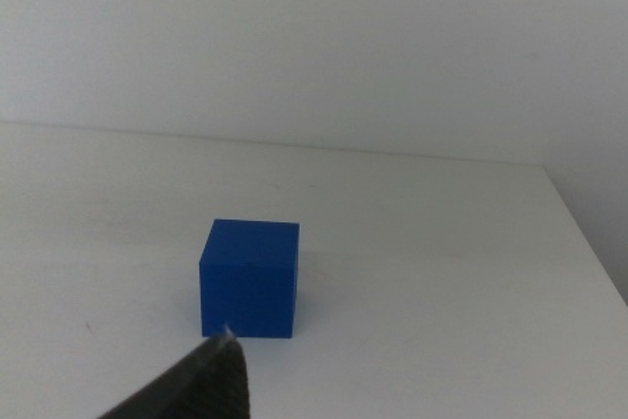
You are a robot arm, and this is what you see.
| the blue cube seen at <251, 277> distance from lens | 0.36 meters |
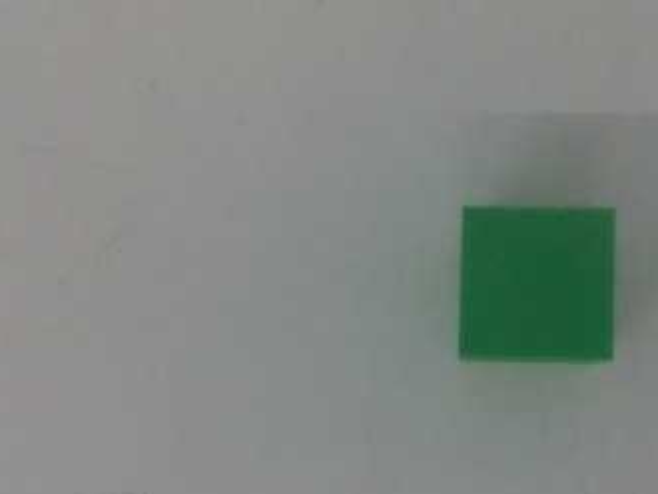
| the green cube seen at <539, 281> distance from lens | 0.28 meters |
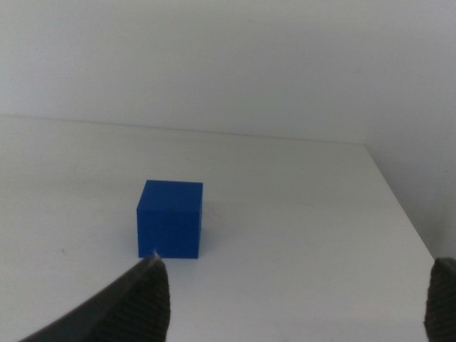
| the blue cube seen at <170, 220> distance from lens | 0.36 meters |
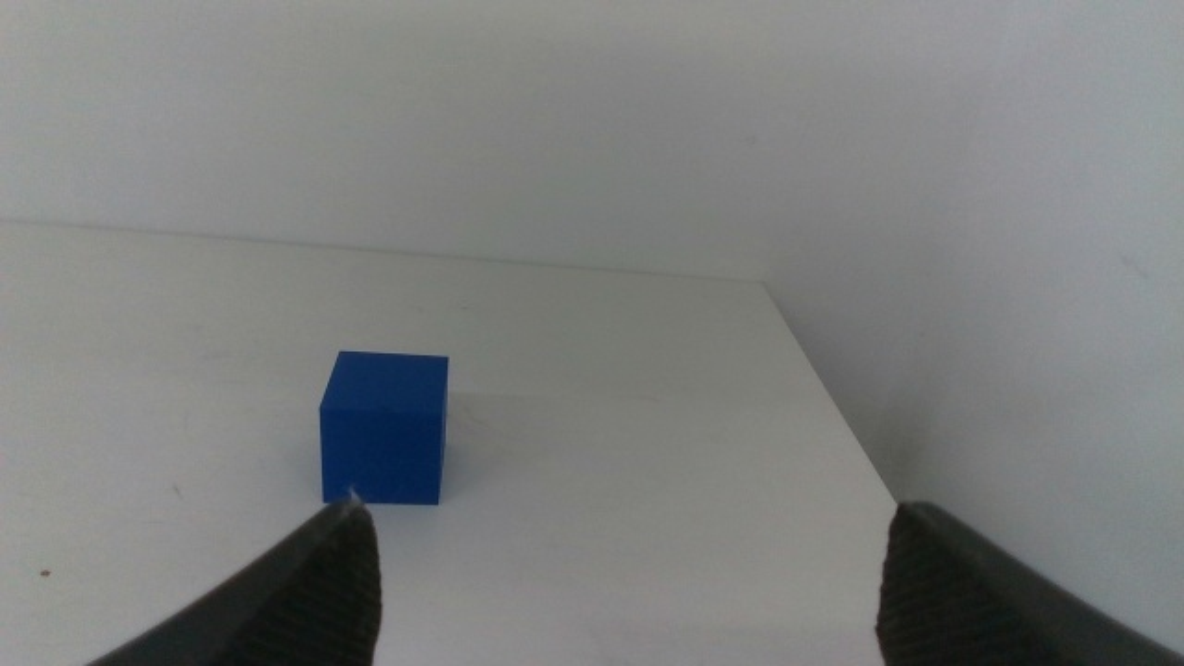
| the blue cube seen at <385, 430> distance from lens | 0.36 meters |
